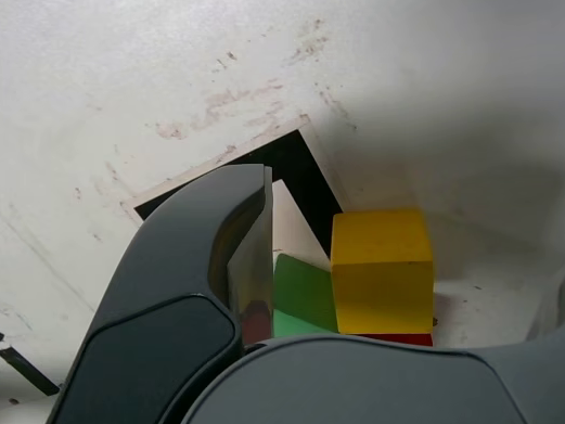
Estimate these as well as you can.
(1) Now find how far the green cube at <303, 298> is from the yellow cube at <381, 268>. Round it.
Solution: Just about 5cm.
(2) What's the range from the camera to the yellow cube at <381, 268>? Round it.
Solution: Around 17cm.
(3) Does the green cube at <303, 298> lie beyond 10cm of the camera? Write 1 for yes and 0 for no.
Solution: 1
